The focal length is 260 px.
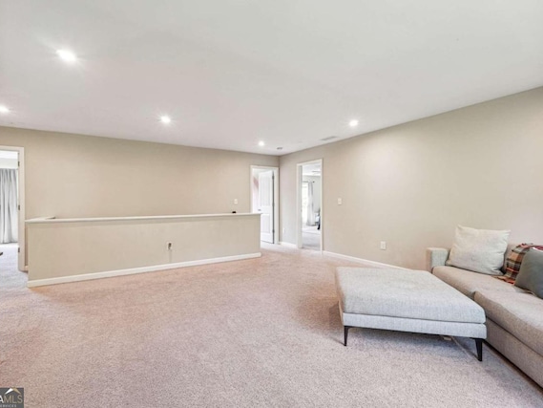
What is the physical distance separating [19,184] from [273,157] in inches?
200

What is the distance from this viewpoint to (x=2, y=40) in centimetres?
197

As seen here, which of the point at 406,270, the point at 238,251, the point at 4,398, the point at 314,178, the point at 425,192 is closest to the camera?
the point at 4,398

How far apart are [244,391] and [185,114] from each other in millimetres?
3350

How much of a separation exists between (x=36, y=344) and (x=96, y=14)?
2.56 m

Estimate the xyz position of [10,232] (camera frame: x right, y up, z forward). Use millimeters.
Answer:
(-7216, -788, 7178)

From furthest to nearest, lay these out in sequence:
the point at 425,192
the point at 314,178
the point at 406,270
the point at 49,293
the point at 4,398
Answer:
the point at 314,178 → the point at 425,192 → the point at 49,293 → the point at 406,270 → the point at 4,398

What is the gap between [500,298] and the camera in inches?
81.7

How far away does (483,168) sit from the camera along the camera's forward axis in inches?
133

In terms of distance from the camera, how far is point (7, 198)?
281 inches

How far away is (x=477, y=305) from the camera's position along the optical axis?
2005 mm

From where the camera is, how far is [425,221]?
3.99 meters

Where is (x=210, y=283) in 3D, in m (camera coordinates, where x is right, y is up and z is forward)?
(-0.87, -1.12, 3.73)

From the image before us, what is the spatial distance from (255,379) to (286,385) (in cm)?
21

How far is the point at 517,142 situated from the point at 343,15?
2.75m

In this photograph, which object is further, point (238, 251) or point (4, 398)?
point (238, 251)

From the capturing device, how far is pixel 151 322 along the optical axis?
254cm

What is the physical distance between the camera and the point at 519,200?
3.05 m

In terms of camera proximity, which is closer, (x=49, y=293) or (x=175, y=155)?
(x=49, y=293)

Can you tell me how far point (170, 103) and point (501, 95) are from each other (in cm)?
396

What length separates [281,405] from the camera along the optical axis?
60.1 inches

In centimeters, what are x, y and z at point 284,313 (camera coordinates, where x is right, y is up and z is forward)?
(14, -114, 274)
